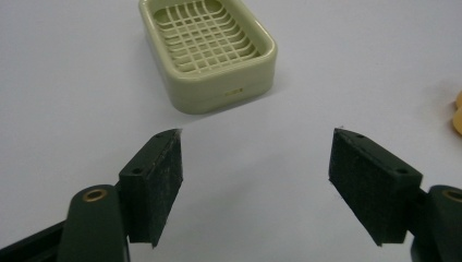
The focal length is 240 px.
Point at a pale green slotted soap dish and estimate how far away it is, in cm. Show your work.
Pixel: (214, 46)
Edge pixels: (158, 61), (263, 28)
Span in pixels = √((263 - 158)² + (61 - 28)²) = 110 px
Physical span ≈ 8.3 cm
Distance from the camera = focal length · physical span / span in pixels = 240 · 8.3 / 110 = 18.1 cm
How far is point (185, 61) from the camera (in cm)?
18.6
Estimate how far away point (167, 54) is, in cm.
16.4
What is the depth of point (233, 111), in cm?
17.7
